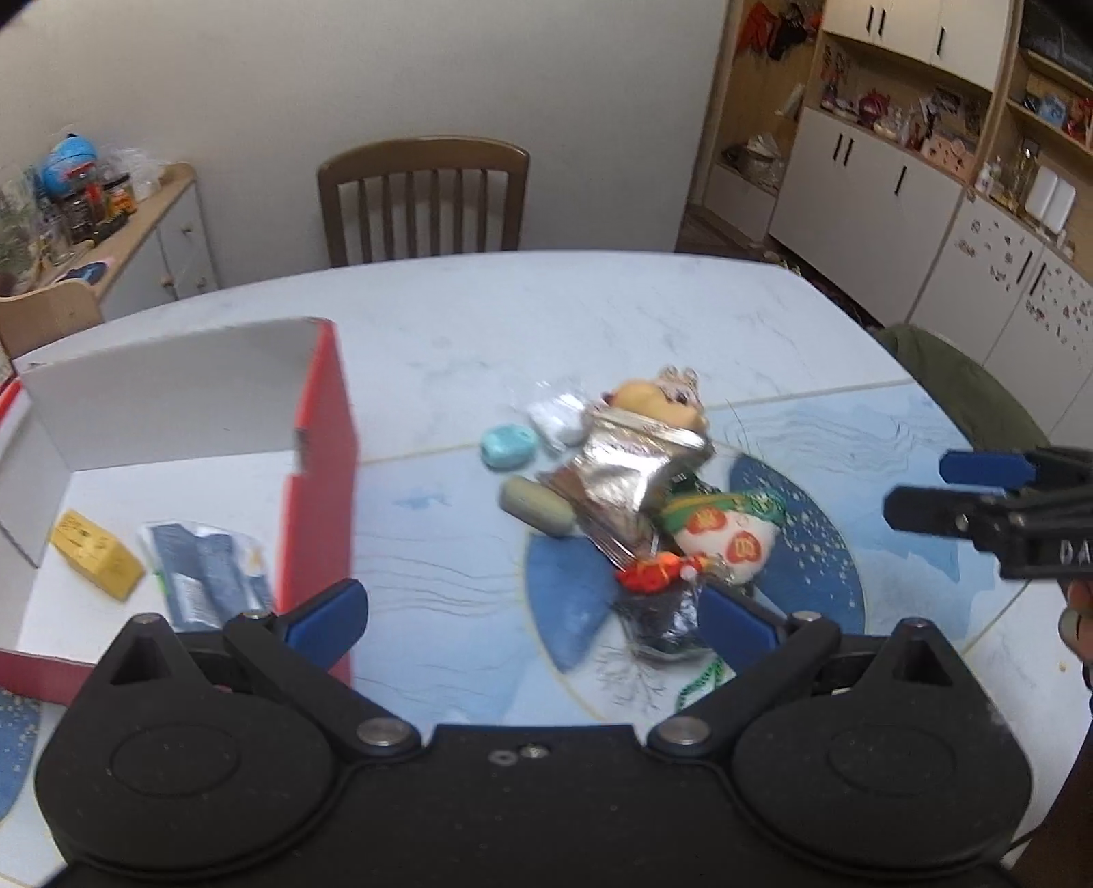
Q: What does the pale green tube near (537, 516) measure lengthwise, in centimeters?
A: about 5.5 centimeters
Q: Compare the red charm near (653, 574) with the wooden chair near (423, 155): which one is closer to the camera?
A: the red charm
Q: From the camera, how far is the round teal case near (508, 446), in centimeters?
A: about 34.1 centimeters
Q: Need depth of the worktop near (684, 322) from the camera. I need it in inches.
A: about 20.2 inches
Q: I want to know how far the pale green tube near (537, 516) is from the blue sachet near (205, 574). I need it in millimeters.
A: about 198 millimeters
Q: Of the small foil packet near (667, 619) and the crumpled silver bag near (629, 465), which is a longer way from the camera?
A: the crumpled silver bag
